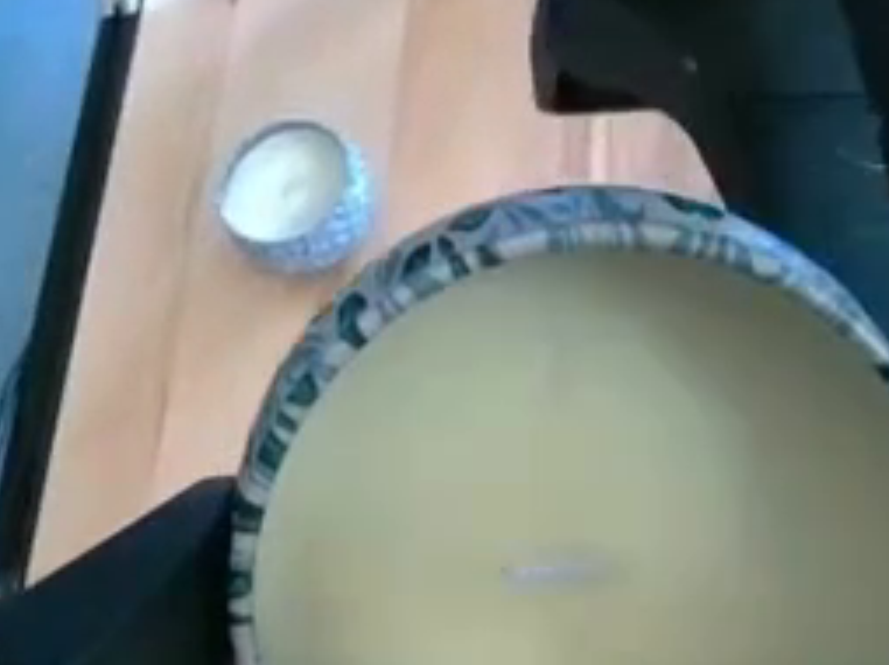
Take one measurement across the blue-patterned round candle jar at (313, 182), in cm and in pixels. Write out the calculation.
True span ≈ 6.3 cm
Edges: (245, 252), (351, 145)
Apparent span = √((351 - 245)² + (252 - 145)²) = 151 px
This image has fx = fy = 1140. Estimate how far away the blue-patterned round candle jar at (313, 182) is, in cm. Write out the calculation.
Distance = focal length · true span / apparent span = 1140 · 6.3 / 151 = 47.6 cm
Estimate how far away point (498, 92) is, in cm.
49.8
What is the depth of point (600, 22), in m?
0.144
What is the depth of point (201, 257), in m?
0.505
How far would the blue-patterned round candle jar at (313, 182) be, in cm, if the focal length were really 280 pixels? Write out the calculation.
Distance = focal length · true span / apparent span = 280 · 6.3 / 151 = 11.7 cm
